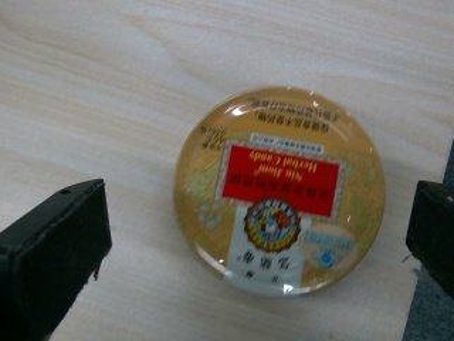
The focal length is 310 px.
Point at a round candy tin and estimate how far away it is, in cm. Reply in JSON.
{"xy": [280, 188], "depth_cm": 10.1}
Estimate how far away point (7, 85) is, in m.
0.136
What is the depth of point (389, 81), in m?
0.130
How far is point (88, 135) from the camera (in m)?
0.133
